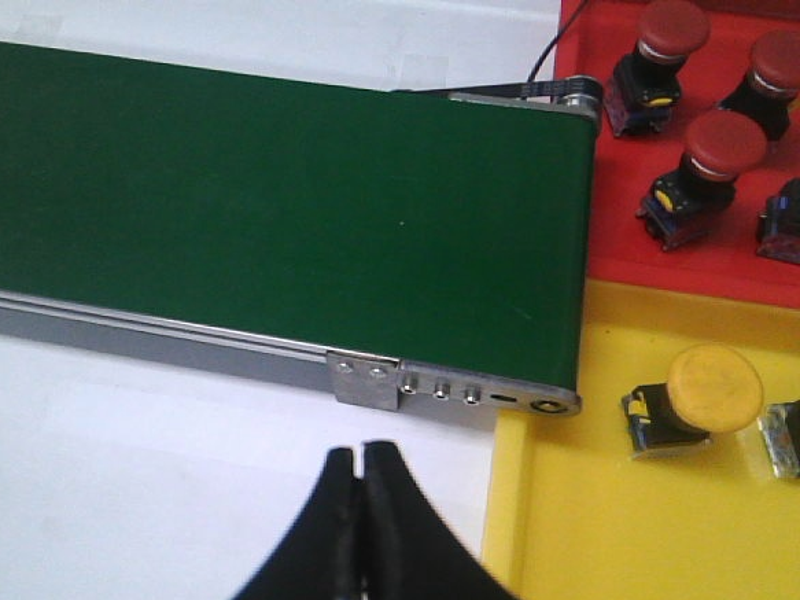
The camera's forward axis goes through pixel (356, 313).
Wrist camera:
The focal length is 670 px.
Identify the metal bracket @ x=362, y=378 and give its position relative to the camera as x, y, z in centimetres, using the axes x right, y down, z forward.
0.3, 3.1, 32.2
